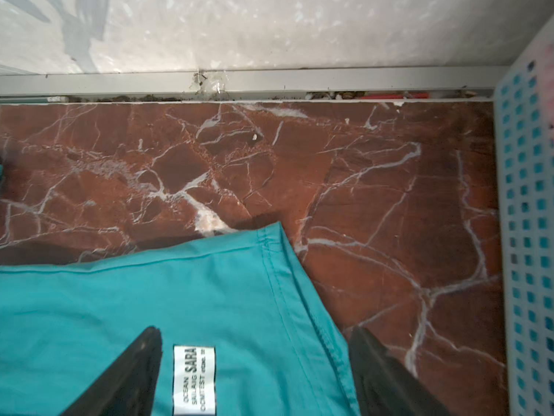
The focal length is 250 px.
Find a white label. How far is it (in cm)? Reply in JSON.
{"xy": [194, 359], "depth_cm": 19.7}
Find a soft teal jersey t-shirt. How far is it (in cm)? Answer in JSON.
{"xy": [19, 333], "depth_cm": 20.9}
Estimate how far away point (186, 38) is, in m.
0.214
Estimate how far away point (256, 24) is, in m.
0.198
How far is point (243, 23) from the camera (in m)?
0.199
